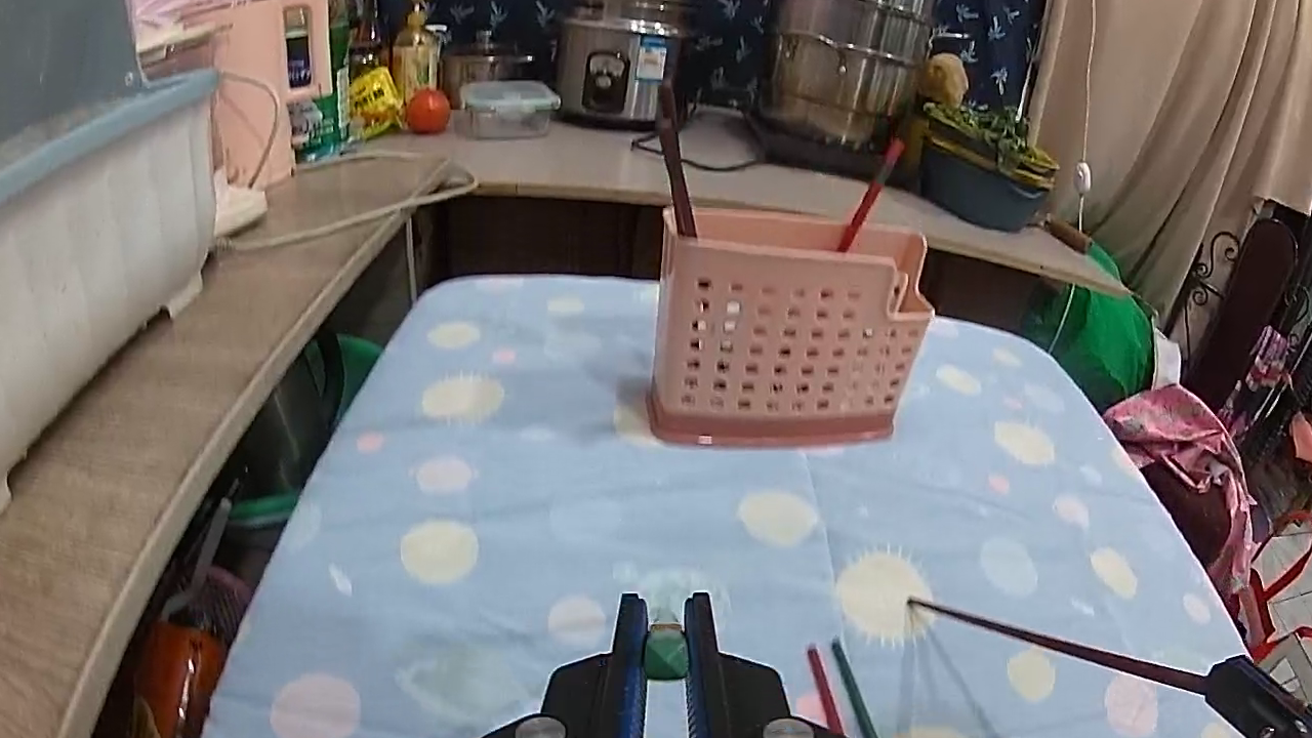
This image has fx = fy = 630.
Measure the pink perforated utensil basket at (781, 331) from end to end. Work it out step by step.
Real size ≈ 16.1 cm
Opposite edges: (782, 445), (802, 215)
Size in the image = √((802 - 782)² + (445 - 215)²) = 231 px
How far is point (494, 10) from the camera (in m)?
1.054
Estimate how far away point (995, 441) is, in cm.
47.5
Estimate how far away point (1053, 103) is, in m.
1.016
